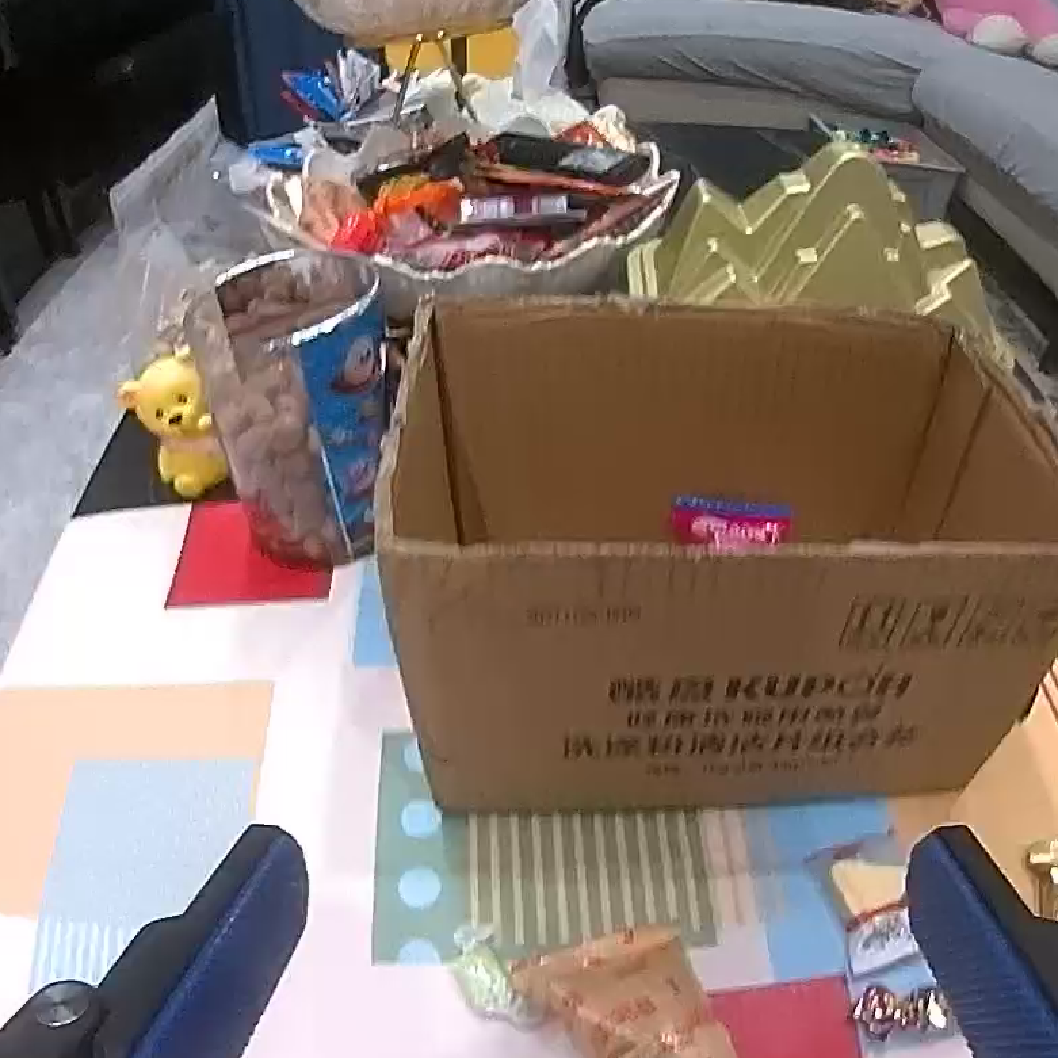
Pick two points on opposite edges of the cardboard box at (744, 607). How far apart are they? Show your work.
True span ~ 20.0 cm
Edges: (744, 309), (744, 802)
Span in pixels = 802 - 309 = 493 px
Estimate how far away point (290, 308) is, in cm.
38.5
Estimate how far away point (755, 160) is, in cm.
85.3
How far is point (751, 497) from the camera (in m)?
0.392
